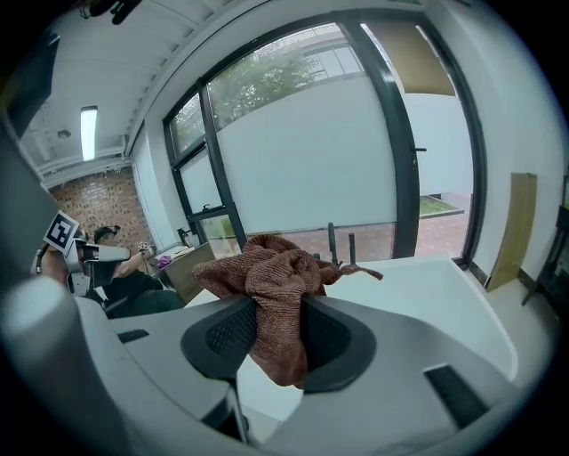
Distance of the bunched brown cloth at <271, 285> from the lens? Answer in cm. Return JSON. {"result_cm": 9}
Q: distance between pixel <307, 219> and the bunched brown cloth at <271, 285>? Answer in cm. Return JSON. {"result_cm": 110}
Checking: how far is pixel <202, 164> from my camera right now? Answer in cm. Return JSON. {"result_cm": 131}
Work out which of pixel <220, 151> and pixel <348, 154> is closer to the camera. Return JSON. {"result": "pixel <348, 154>"}
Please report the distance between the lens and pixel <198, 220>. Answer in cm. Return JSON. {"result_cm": 160}
